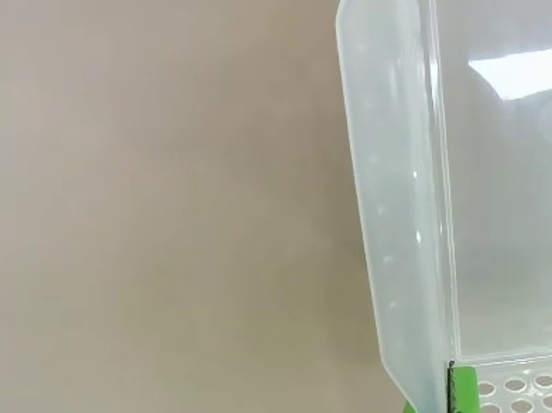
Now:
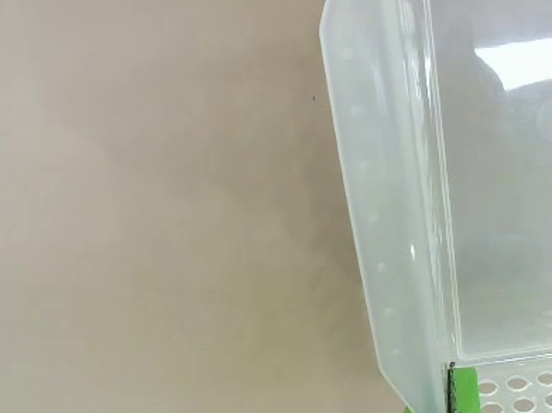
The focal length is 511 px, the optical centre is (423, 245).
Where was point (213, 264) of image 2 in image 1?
[247, 225]
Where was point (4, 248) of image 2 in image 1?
[35, 219]
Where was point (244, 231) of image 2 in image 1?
[279, 192]
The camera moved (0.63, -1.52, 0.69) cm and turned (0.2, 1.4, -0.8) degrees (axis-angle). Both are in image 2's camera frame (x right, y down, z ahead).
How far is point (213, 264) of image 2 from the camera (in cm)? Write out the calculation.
In image 1: (247, 225)
Lens distortion: too large to triangulate
Estimated depth ≈ 18.1 cm
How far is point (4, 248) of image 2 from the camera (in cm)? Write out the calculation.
In image 1: (35, 219)
Lens distortion: too large to triangulate
Estimated depth ≈ 17.4 cm
